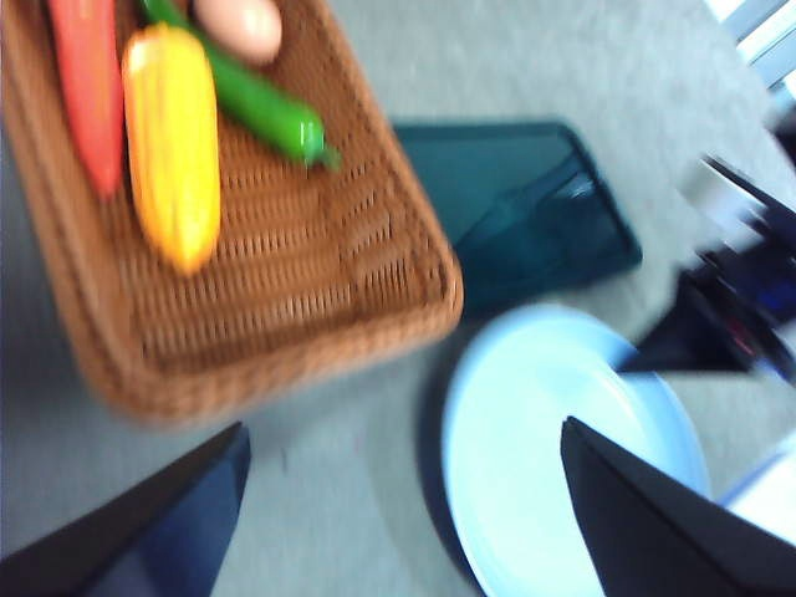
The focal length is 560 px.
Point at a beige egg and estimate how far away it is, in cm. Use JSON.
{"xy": [239, 23], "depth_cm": 36.2}
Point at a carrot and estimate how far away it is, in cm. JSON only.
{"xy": [87, 87], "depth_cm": 29.1}
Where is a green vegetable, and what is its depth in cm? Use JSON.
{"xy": [263, 105], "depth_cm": 34.6}
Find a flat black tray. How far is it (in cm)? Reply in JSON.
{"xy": [522, 212], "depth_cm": 48.1}
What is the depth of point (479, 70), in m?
0.549
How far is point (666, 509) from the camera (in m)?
0.083
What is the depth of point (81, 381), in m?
0.275
